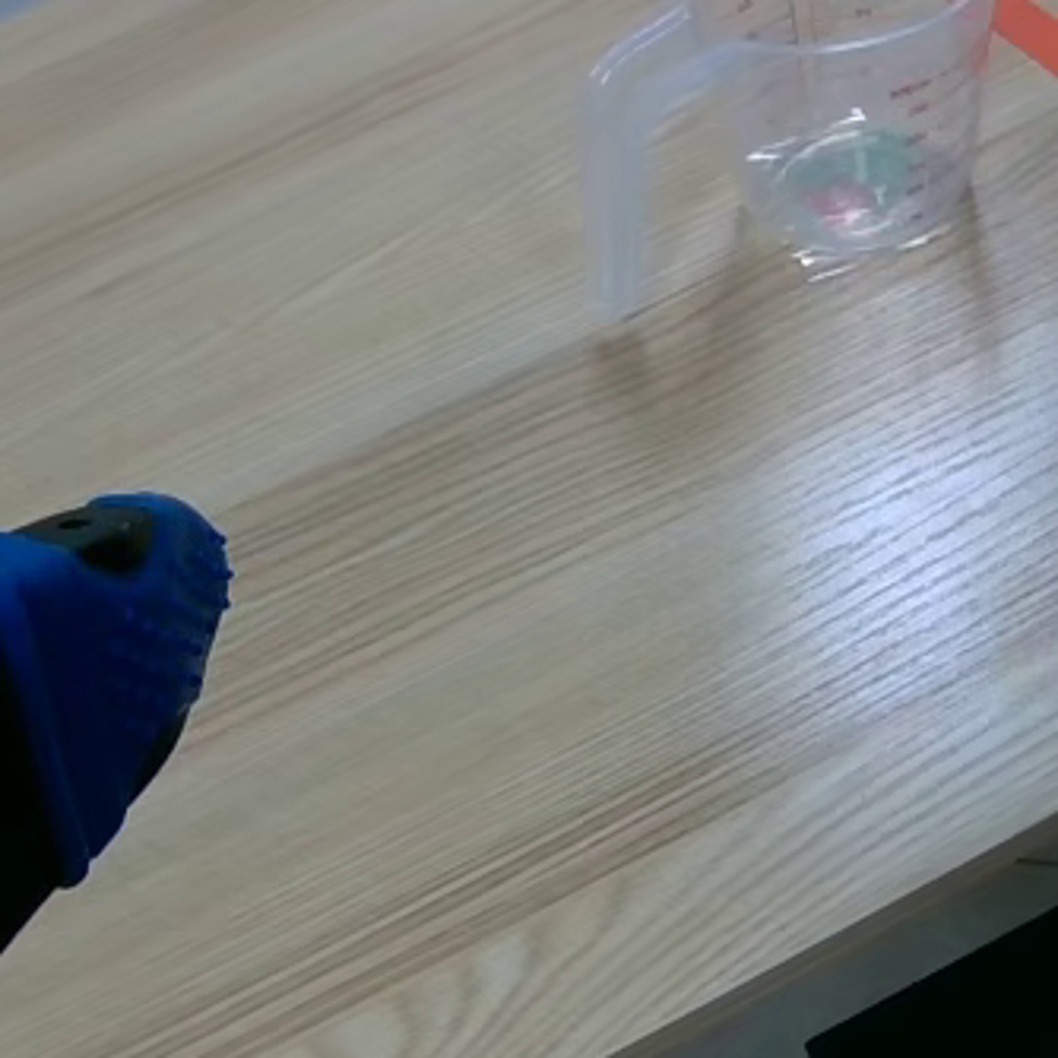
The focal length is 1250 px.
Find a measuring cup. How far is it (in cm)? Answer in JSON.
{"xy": [841, 55], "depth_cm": 32.7}
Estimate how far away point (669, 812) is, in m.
0.297
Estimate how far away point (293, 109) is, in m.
0.516
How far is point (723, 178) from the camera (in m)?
0.427
